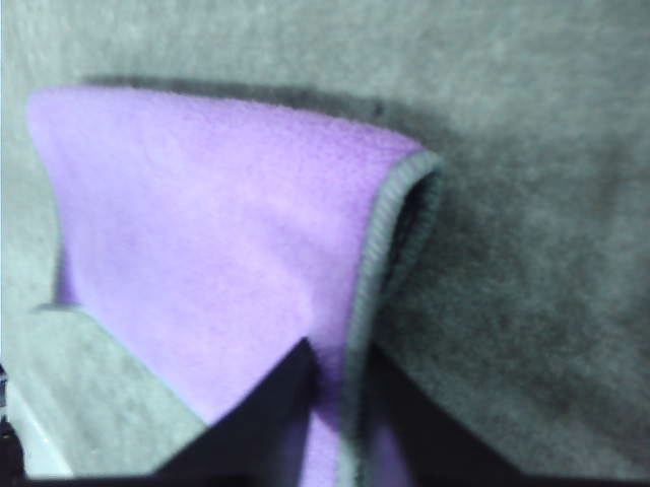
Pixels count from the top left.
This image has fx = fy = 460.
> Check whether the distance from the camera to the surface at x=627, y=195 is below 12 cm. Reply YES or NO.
YES
